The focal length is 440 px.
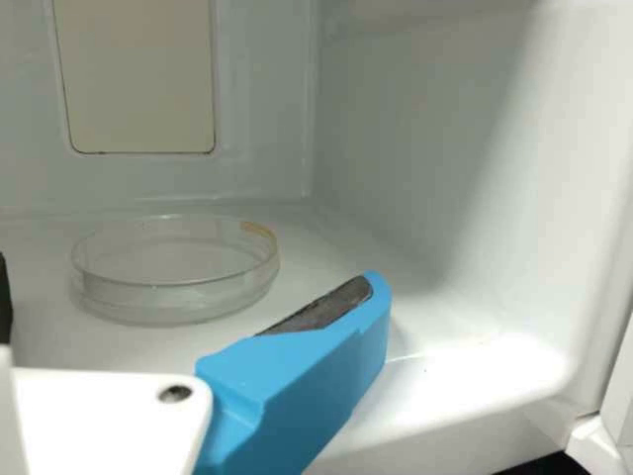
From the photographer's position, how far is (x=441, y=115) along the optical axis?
0.212 metres

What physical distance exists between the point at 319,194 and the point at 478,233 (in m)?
0.177

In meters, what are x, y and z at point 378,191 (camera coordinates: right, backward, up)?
(0.038, -0.273, 0.028)

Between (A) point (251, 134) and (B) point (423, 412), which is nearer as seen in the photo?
(B) point (423, 412)

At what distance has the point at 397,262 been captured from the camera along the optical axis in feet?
0.800

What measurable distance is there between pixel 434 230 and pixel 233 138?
0.583 ft

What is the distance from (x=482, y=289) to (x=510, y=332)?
0.023 metres

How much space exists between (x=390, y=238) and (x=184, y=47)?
188mm

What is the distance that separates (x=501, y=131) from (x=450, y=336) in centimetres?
8.5

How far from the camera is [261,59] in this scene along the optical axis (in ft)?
1.041

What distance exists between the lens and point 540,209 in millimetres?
163

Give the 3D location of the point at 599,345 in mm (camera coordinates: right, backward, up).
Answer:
(97, -153, -37)

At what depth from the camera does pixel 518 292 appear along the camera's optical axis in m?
0.175

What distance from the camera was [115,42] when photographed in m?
0.290

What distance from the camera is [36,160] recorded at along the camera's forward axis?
304 mm

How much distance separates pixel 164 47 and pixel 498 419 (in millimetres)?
288

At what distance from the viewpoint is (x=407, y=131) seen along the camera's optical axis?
23.8cm

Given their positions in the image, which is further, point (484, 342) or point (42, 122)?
point (42, 122)

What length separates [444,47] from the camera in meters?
0.206

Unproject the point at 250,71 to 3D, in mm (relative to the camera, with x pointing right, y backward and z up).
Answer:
(-47, -318, 117)
